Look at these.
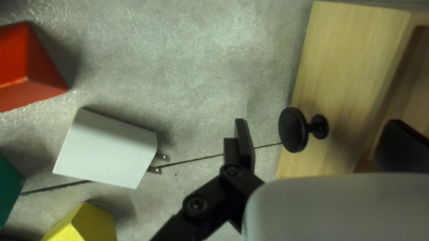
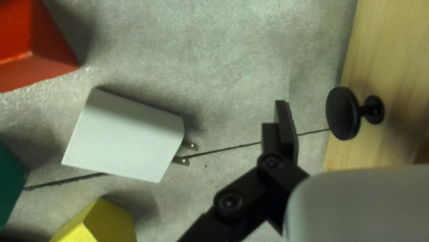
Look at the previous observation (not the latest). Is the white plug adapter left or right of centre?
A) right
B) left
B)
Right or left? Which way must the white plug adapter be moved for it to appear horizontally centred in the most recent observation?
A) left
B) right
B)
